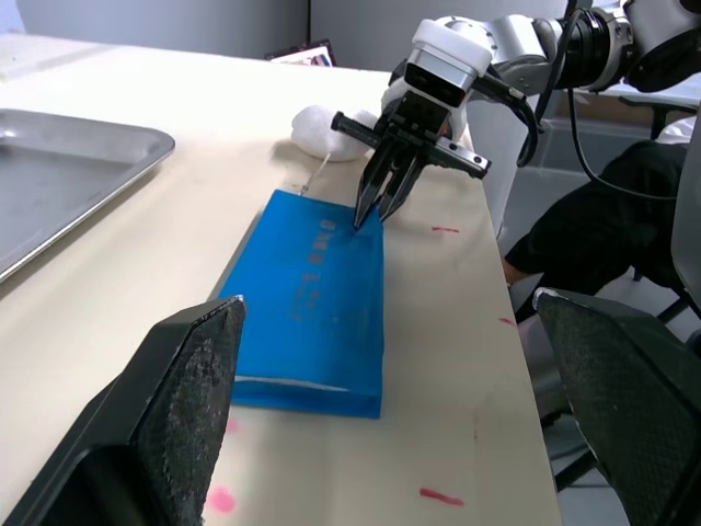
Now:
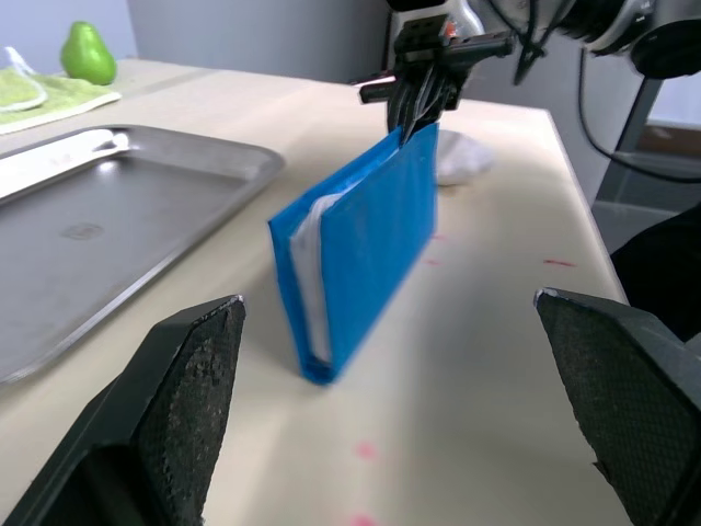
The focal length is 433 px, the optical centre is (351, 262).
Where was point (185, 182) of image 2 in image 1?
[68, 170]
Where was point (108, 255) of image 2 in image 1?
out of view
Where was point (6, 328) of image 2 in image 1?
out of view
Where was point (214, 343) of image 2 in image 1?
on the gripper
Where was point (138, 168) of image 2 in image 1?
[15, 156]
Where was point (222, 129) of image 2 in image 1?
[116, 111]
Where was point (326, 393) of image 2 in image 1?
hidden
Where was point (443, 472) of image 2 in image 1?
[303, 440]
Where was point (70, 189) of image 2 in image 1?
out of view
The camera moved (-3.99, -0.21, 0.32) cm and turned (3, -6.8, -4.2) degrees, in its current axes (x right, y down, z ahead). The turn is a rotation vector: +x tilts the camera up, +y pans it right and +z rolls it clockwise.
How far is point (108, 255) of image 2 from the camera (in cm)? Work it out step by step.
In image 1: out of view, so can't triangulate
Depth by eye ≈ 28.4 cm
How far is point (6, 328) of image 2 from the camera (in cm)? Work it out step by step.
In image 1: out of view, so can't triangulate
Depth by eye ≈ 22.2 cm
